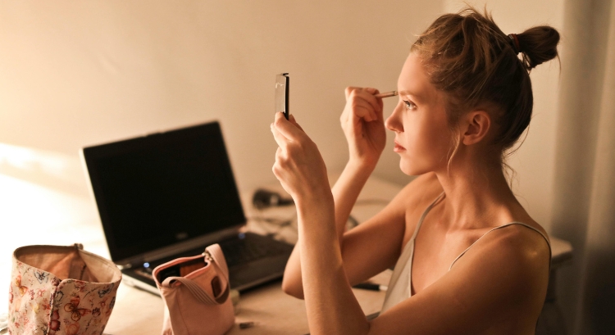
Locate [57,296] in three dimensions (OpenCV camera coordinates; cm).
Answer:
(-34, 18, 81)

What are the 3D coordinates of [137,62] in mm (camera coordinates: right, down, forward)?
(-435, -268, 1503)

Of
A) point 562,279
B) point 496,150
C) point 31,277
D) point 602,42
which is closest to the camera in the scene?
point 31,277

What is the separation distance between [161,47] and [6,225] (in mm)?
578

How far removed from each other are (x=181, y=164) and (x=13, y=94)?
1.37 ft

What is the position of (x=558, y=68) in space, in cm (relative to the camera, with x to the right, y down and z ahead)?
(58, -23, 141)

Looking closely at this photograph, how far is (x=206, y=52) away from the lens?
1595mm

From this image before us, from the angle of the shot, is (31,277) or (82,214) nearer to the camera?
(31,277)

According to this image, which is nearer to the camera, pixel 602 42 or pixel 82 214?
pixel 602 42

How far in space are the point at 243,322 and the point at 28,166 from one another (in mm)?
714

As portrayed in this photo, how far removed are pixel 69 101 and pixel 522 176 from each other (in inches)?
45.6

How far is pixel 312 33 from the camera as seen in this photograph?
173cm

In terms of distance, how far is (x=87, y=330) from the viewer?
87cm

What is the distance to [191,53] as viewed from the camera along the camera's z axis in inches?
61.9

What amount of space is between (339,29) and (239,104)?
0.38 meters

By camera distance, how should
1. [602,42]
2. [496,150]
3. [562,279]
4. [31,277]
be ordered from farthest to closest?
1. [562,279]
2. [602,42]
3. [496,150]
4. [31,277]

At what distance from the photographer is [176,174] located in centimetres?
137

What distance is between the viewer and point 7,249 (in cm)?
138

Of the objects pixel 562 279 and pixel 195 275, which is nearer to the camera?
pixel 195 275

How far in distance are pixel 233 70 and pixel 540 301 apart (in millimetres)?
1031

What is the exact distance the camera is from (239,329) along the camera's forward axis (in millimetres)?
1041

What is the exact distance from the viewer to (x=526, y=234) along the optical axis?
92 cm

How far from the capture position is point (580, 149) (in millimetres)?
1317
